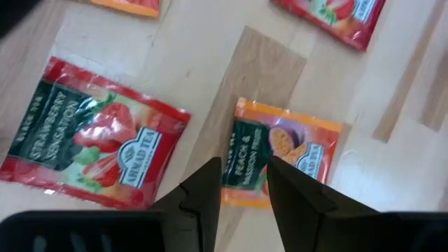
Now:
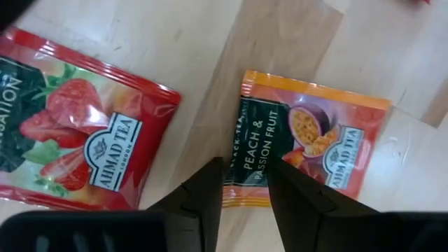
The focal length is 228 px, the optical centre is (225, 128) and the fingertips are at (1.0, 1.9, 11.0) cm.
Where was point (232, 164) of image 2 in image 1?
[226, 170]
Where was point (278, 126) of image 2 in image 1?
[261, 141]
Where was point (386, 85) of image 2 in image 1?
[343, 109]
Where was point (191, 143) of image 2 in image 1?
[196, 151]
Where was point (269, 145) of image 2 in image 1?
[254, 156]
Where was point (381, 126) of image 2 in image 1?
[337, 143]
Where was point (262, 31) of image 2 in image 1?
[249, 71]
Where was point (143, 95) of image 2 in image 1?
[163, 114]
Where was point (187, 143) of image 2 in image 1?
[193, 151]
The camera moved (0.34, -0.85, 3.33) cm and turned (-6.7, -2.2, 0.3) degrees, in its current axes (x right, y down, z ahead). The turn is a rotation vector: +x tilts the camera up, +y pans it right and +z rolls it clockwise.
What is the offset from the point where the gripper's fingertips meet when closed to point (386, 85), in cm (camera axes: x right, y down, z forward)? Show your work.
Same point in image 1: (343, 109)
Lens distortion: small
With the camera's turn undone = (343, 109) rotated by (6.7, 2.2, -0.3) degrees = (356, 80)
Disparity in x = 356 - 386 = -30 px
Pixels from centre = 356 - 225 = 131 px
Depth = (focal length * move right - pixels from centre * move ahead) / disparity = (228 * 0.34 - 131 * 3.33) / (-30) = (77.52 - 436.23) / (-30) = -358.71 / (-30) = 12.0 cm
Right of the camera = (x - centre x) * depth / focal length = (386 - 225) * 12.0 / 228 = 8.5 cm
Down from the camera = (y - centre y) * depth / focal length = (85 - 128) * 12.0 / 228 = -2.3 cm
From the fingertips = (right, down, depth) - fingertips = (8.5, -2.3, 12.0) - (1.0, 1.9, 11.0) = (7.5, -4.2, 1.0) cm
Is that point where the fingertips would close? no
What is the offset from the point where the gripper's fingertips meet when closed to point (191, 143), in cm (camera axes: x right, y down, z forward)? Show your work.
Same point in image 1: (196, 151)
Lens distortion: small
With the camera's turn undone = (196, 151) rotated by (6.7, 2.2, -0.3) degrees = (205, 124)
Disparity in y = 124 - 143 = -19 px
Pixels from centre = 124 - 128 = -4 px
Depth = (focal length * move down - pixels from centre * move ahead) / disparity = (228 * (-0.85) - (-4) * 3.33) / (-19) = (-193.8 - (-13.32)) / (-19) = -180.48 / (-19) = 9.5 cm
Right of the camera = (x - centre x) * depth / focal length = (191 - 225) * 9.5 / 228 = -1.4 cm
Down from the camera = (y - centre y) * depth / focal length = (143 - 128) * 9.5 / 228 = 0.6 cm
From the fingertips = (right, down, depth) - fingertips = (-1.4, 0.6, 9.5) - (1.0, 1.9, 11.0) = (-2.4, -1.3, -1.5) cm
Is that point where the fingertips would close? maybe
